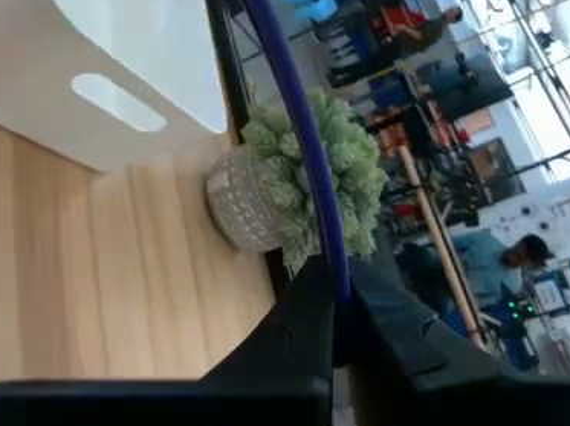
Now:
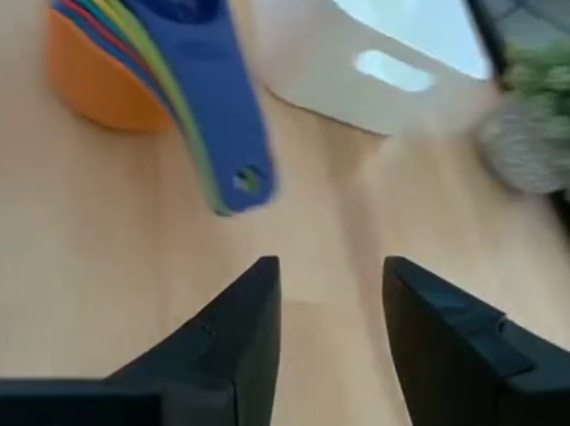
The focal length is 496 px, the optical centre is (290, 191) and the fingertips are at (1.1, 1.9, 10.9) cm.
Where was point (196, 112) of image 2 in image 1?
out of view
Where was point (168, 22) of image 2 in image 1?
out of view
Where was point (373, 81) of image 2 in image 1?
[94, 109]
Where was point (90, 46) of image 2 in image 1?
out of view
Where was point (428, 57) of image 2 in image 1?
[163, 97]
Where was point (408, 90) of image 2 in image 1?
[137, 128]
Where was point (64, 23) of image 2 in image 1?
out of view
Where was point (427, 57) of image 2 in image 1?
[161, 97]
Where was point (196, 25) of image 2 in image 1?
out of view
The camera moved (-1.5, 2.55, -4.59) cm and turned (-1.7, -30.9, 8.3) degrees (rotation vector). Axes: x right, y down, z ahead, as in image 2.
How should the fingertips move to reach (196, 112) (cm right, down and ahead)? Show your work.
Match in image 1: out of view, so can't triangulate
Estimated depth ≈ 19.8 cm
Right of the camera = (x - centre x) × depth / focal length = (196 - 290) × 19.8 / 496 = -3.8 cm
Down from the camera = (y - centre y) × depth / focal length = (112 - 191) × 19.8 / 496 = -3.2 cm
Offset = (right, down, depth) - fingertips = (-3.8, -3.2, 19.8) - (1.1, 1.9, 10.9) = (-4.9, -5.1, 8.9) cm
Would the fingertips close on that exact spot? no
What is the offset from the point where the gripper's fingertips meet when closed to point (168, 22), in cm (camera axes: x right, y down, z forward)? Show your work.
Match in image 1: out of view, so can't triangulate
Estimated depth ≈ 20.4 cm
Right of the camera = (x - centre x) × depth / focal length = (168 - 290) × 20.4 / 496 = -5.0 cm
Down from the camera = (y - centre y) × depth / focal length = (22 - 191) × 20.4 / 496 = -7.0 cm
Offset = (right, down, depth) - fingertips = (-5.0, -7.0, 20.4) - (1.1, 1.9, 10.9) = (-6.1, -8.9, 9.5) cm
Would the fingertips close on that exact spot? no
